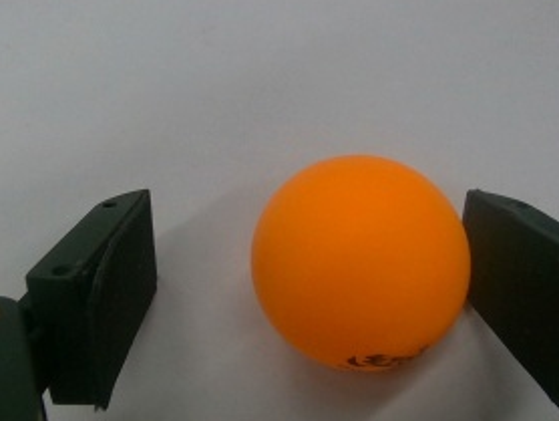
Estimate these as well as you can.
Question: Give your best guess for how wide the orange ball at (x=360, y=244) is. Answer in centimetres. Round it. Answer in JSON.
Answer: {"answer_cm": 4}

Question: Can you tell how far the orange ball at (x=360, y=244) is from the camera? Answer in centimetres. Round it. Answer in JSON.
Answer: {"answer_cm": 7}

